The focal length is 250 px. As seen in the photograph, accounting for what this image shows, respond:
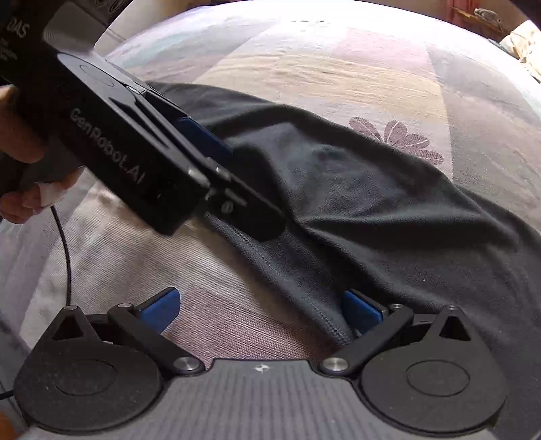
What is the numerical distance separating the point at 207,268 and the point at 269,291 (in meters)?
0.046

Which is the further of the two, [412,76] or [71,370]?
[412,76]

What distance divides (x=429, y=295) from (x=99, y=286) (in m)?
0.241

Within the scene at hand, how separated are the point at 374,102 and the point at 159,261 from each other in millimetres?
271

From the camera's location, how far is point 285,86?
0.273 metres

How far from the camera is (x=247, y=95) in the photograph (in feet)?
0.854

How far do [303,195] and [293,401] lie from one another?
5.69 inches

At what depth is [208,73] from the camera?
32.5 cm

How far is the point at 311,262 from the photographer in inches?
6.11

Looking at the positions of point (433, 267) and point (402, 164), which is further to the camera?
point (402, 164)

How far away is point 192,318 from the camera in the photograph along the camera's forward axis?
0.496 feet

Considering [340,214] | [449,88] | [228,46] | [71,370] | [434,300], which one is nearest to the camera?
[71,370]

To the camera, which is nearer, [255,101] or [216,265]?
[216,265]

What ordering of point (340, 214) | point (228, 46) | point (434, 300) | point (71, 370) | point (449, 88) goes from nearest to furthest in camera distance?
point (71, 370) → point (434, 300) → point (340, 214) → point (449, 88) → point (228, 46)

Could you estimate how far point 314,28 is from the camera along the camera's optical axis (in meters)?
0.404

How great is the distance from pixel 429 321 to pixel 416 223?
99mm

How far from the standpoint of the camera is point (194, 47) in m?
0.431

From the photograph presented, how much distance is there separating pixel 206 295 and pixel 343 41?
47.3 centimetres

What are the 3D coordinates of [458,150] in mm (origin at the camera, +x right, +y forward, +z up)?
(194, 185, 82)

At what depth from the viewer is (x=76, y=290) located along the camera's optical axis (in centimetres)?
17.2

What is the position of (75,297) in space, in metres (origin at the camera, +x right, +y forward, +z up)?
(-0.163, 0.169, -0.056)

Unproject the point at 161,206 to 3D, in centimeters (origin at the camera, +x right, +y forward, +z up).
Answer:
(-3.3, 7.7, 0.9)

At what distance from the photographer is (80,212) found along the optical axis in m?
0.217
